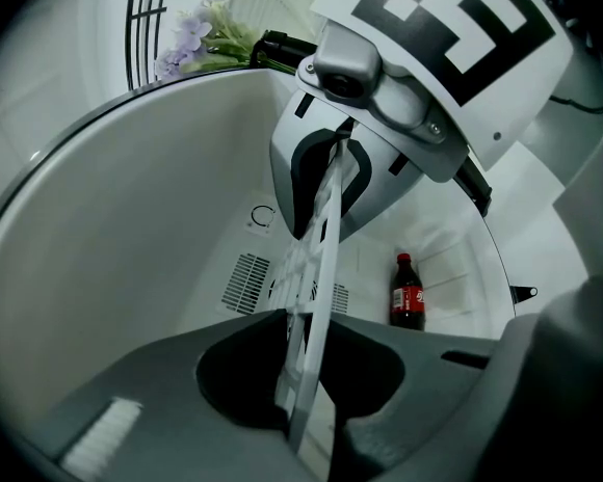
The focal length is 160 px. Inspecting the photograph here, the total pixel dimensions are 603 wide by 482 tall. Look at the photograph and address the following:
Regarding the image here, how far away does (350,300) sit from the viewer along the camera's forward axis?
26.4 centimetres

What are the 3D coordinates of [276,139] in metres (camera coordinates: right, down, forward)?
(-0.017, -0.068, 0.093)

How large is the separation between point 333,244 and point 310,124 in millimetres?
75

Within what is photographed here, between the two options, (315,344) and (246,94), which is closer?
(315,344)

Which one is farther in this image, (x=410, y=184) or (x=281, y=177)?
(x=281, y=177)

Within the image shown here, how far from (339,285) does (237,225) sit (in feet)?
0.669

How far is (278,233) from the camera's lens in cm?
27.4

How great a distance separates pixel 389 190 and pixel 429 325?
11.68 inches

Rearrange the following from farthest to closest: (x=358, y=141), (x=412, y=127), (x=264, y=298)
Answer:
(x=264, y=298), (x=358, y=141), (x=412, y=127)

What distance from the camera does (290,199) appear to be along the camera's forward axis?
117 millimetres

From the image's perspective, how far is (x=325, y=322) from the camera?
79 mm

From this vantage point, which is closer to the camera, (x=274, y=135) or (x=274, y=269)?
(x=274, y=135)

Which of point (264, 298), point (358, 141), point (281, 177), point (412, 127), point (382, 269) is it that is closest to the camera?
point (412, 127)

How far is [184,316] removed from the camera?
16.6 cm

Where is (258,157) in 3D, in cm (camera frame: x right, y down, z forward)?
(-6.9, -13.3, 22.7)

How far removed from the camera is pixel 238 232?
248mm

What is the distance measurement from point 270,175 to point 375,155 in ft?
0.745

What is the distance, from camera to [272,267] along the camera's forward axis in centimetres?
24.4

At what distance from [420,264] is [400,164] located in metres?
0.317

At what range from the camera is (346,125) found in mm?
75

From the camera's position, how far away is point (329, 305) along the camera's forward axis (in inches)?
3.29

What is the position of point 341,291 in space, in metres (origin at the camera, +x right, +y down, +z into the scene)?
(0.070, 0.089, 0.266)

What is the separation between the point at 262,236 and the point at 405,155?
23.2cm
